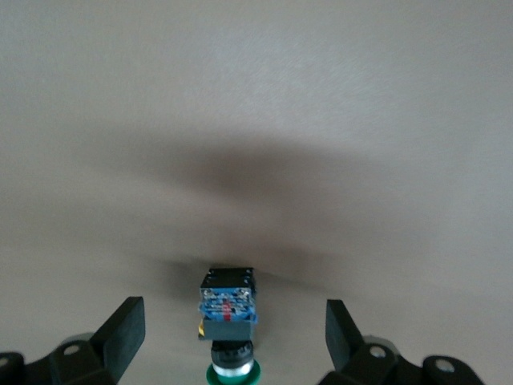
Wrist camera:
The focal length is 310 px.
To be in line with the button near (228, 308), the fingertips should slide 0.8 cm to the left.
Projected onto the approach axis, the distance from the fingertips to the button near (228, 308) comes to 3.2 cm.
The TCP, moving up or down in the tool frame to center on the button near (228, 308), needs to go 1.7 cm down.
